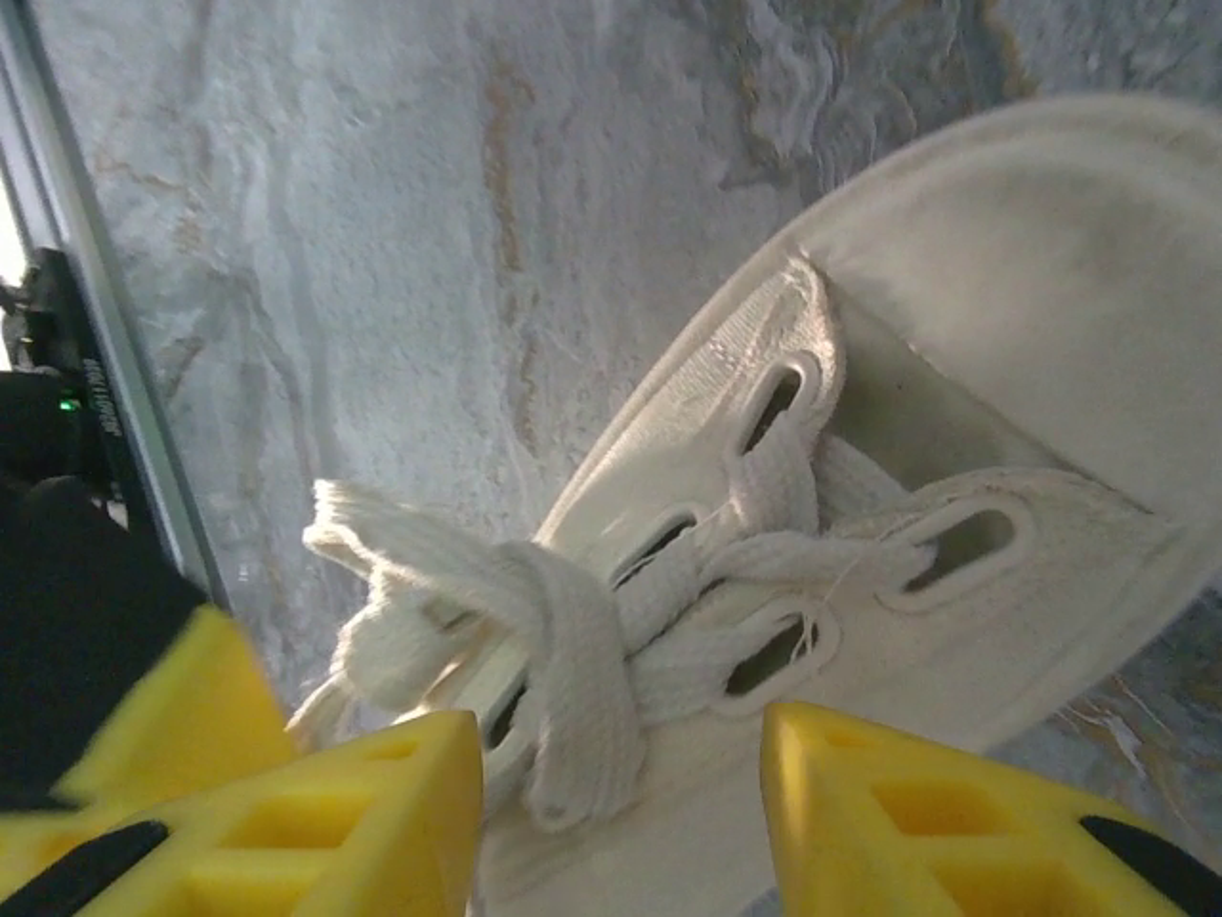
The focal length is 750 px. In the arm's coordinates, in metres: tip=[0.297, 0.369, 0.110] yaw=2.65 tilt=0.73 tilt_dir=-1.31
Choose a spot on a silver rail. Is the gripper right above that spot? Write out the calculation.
Silver rail: pixel (119, 333)
Spot straight below the gripper: (705, 697)
Gap right in the picture: about -0.334 m
Gap up in the picture: about 0.117 m
Picture right, in the arm's axes = (cos(yaw), sin(yaw)) = (cos(2.65), sin(2.65)) = (-0.882, 0.472)
Picture up, in the arm's axes = (-sin(yaw), cos(yaw)) = (-0.472, -0.882)
Move = gap right * picture right + gap up * picture up = -0.334 * (-0.882, 0.472) + 0.117 * (-0.472, -0.882) = (0.239, -0.261) m
Target = tip + move = (0.297, 0.369) + (0.239, -0.261) = (0.536, 0.108) m
Length of the move = sqrt(0.239^2 + (-0.261)^2) = 0.354 m
Lined up (within 0.02 m)? 0.354 >= 0.02, so no
